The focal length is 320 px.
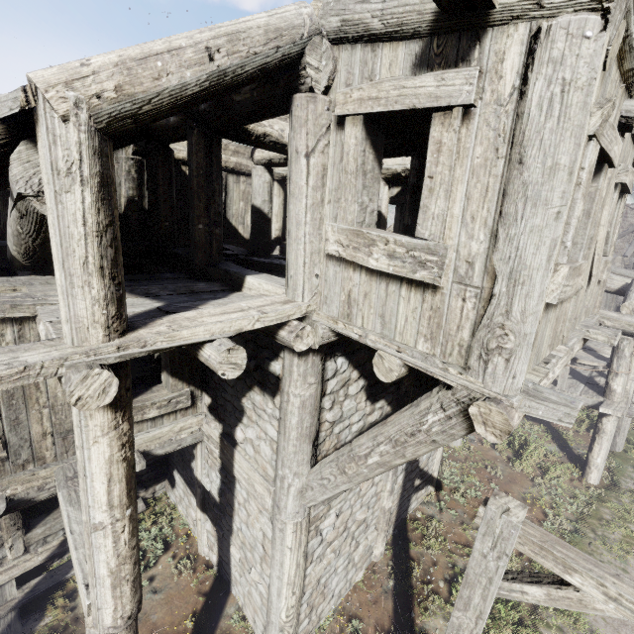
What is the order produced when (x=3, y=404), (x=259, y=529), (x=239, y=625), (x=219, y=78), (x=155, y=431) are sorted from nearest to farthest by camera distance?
(x=219, y=78), (x=3, y=404), (x=259, y=529), (x=155, y=431), (x=239, y=625)

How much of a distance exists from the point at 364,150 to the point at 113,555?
4.37 m

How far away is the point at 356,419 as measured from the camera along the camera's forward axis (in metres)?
5.13

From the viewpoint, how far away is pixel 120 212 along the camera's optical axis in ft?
27.0

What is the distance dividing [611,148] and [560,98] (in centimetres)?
132

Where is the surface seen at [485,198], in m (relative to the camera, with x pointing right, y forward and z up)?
(1.24, 2.32, 0.87)

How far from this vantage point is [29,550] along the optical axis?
262 inches

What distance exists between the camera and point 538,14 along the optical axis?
76.8 inches

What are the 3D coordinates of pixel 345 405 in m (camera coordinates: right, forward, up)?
(0.43, 4.84, -1.35)

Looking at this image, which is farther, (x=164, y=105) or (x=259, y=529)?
(x=259, y=529)

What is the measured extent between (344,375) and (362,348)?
51cm

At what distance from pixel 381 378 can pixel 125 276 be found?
406 centimetres

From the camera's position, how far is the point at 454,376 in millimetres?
2568

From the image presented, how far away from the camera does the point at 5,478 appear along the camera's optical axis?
4.25 m

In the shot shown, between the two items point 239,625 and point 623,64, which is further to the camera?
point 239,625

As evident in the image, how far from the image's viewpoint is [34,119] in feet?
6.56

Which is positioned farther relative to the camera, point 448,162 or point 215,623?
point 215,623

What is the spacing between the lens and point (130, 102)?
6.91ft

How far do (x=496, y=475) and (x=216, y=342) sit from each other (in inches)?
391

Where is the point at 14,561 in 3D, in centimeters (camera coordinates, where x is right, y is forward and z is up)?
(-616, 646, -497)

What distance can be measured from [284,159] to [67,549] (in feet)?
32.0

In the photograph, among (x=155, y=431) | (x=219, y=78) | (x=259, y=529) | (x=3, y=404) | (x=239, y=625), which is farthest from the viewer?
(x=239, y=625)

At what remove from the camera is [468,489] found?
8.77m
